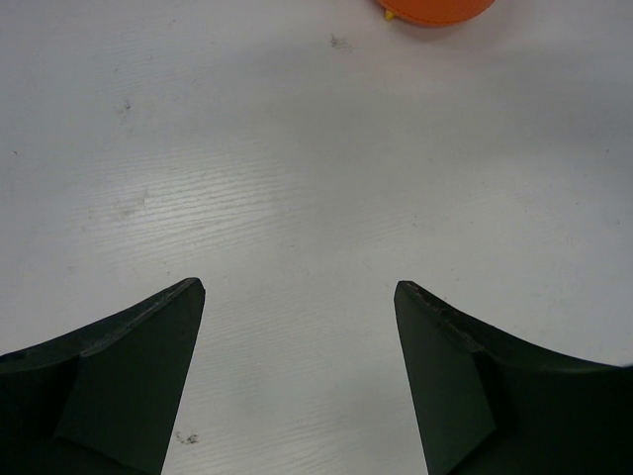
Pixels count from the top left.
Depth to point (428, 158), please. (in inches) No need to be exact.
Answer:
13 in.
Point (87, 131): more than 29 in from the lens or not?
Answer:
No.
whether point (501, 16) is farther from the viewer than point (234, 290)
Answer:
Yes.
